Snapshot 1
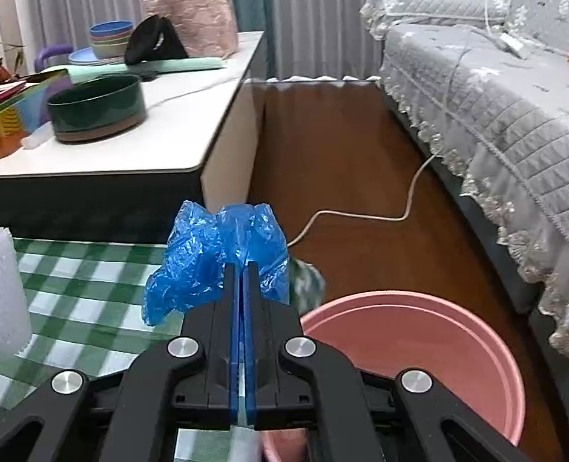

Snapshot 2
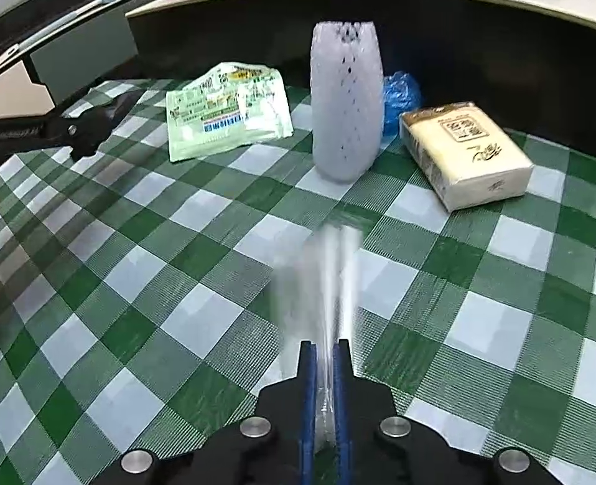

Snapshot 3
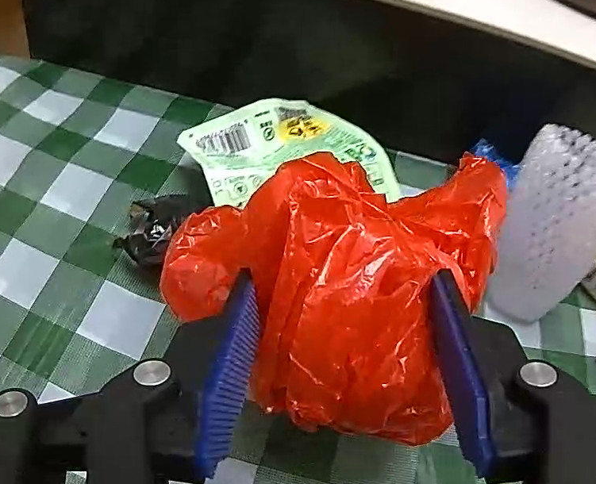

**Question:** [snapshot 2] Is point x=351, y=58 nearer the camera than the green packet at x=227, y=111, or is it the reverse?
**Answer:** The nearer one is point x=351, y=58.

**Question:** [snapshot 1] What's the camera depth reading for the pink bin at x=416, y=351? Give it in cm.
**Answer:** I'd estimate 40.8 centimetres.

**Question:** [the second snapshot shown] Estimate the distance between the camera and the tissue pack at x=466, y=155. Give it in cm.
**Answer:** Approximately 18.7 centimetres.

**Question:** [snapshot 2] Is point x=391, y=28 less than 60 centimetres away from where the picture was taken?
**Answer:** Yes

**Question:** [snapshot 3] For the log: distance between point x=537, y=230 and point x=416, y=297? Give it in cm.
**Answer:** approx 12.7 centimetres

